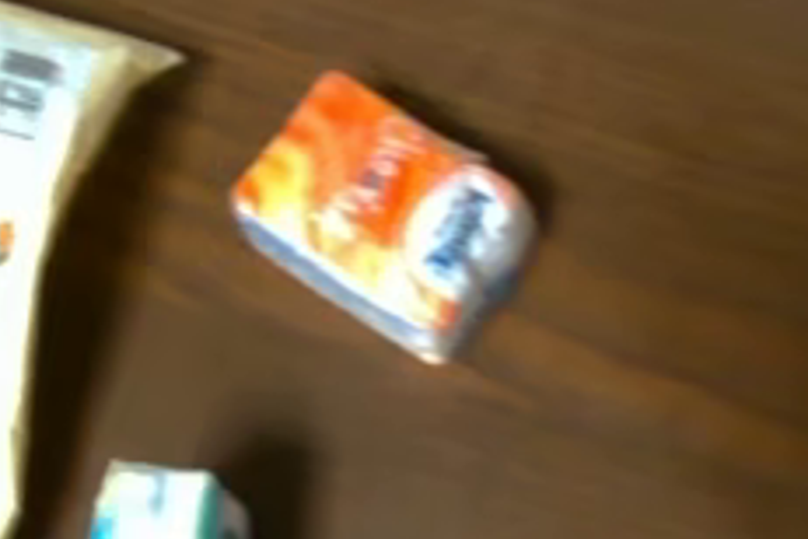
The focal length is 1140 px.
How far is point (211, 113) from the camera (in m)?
0.35
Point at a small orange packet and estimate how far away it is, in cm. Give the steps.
Pixel: (379, 208)
Edge pixels: (274, 140), (504, 293)
Span in pixels = sqrt((504 - 274)^2 + (293 - 140)^2) = 276 px
Actual span ≈ 7.6 cm
Depth = focal length * actual span / span in pixels = 1140 * 7.6 / 276 = 31.4 cm
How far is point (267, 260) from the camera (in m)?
0.34
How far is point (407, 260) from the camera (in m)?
0.30
